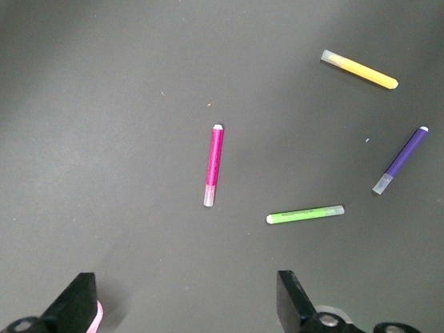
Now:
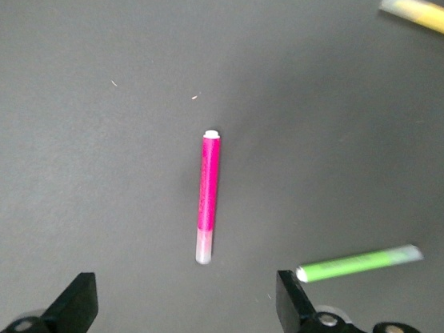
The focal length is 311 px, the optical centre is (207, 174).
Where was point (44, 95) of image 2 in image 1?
[121, 98]
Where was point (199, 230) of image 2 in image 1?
[207, 185]
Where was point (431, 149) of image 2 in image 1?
[352, 144]
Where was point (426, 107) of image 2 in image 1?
[348, 118]
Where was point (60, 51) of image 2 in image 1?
[133, 73]
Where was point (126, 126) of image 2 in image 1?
[167, 119]
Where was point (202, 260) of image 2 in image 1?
[207, 204]
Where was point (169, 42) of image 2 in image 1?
[196, 71]
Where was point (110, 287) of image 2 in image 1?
[148, 220]
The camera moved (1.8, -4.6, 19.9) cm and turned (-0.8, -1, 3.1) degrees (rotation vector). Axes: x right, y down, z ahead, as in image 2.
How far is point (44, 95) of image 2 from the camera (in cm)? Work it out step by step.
Same point in image 1: (121, 98)
Lens distortion: small
With the camera's turn undone = (121, 98) rotated by (0.8, 1, -3.1) degrees = (122, 98)
Shift in x = 122 - 44 = 78 px
Pixels from centre = 122 - 207 = -85 px
Depth = (focal length · move right - pixels from centre · move ahead) / shift = (311 · 1.8 - (-85) · 19.9) / 78 = (559.8 - (-1691.5)) / 78 = 2251.3 / 78 = 28.9 cm
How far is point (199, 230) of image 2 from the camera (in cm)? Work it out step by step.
Same point in image 1: (207, 185)
Lens distortion: small
With the camera's turn undone = (207, 185) rotated by (0.8, 1, -3.1) degrees = (213, 180)
Shift in y = 180 - 230 = -50 px
Pixels from centre = 180 - 174 = 6 px
Depth = (focal length · move down - pixels from centre · move ahead) / shift = (311 · (-4.6) - 6 · 19.9) / (-50) = (-1430.6 - 119.4) / (-50) = -1550 / (-50) = 31.0 cm
